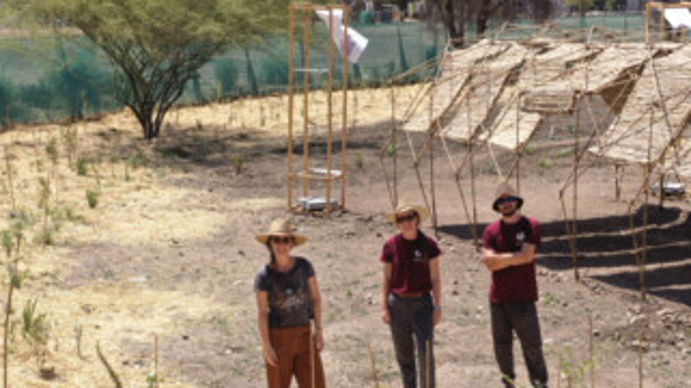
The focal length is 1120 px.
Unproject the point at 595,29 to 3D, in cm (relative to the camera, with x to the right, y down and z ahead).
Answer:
(300, -198, 1340)

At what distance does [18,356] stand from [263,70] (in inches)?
860

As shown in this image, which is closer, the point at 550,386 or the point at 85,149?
the point at 550,386

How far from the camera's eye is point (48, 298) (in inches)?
441

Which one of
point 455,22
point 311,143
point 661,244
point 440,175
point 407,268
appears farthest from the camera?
point 455,22

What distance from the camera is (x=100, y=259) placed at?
13.0 m

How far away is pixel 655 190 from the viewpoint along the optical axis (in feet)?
49.6

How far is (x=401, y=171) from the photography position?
61.9 feet

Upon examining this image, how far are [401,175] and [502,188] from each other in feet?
8.63

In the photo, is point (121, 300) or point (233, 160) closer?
point (121, 300)

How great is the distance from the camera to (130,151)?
21.0m

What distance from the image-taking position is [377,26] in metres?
36.2

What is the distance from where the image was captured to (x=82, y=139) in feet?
74.0

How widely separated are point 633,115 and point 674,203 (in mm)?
3344

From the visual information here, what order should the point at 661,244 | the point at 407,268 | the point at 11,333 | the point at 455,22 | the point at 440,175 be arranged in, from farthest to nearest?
the point at 455,22, the point at 440,175, the point at 661,244, the point at 11,333, the point at 407,268

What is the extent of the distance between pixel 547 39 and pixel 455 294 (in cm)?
464

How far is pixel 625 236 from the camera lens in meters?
13.4

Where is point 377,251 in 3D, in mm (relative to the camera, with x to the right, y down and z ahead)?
(386, 671, 13150)

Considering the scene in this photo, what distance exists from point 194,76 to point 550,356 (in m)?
15.9

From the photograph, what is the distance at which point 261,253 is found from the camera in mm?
13373

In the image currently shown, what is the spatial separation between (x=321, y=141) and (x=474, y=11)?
15225 millimetres

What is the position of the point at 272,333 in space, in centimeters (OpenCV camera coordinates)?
(-45, 87, 701)

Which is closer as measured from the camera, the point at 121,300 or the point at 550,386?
the point at 550,386
